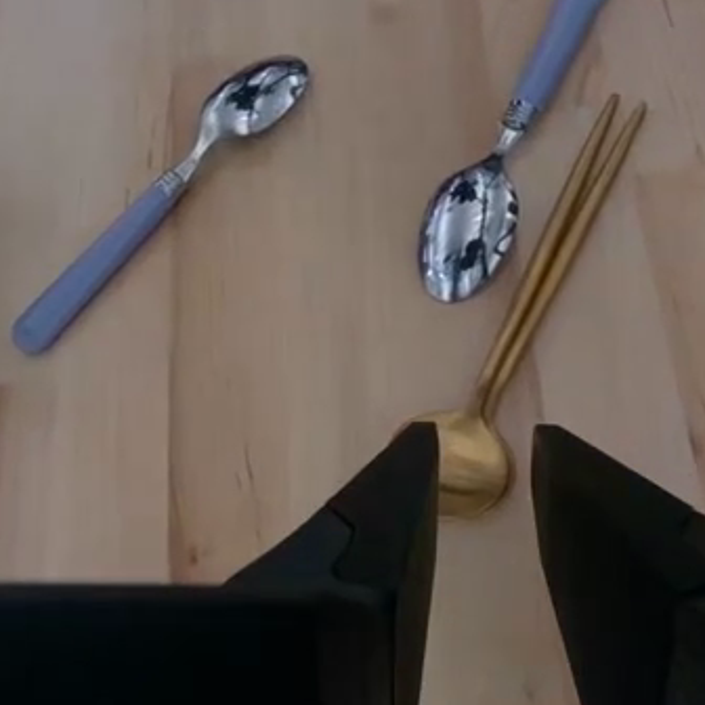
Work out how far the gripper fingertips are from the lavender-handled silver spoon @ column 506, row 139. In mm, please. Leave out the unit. 187
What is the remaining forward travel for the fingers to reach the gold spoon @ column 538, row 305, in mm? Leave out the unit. 138
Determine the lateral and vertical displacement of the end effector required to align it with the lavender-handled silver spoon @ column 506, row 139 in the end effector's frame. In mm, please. 18 to the right / 40 up
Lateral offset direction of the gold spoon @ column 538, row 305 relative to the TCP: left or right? right
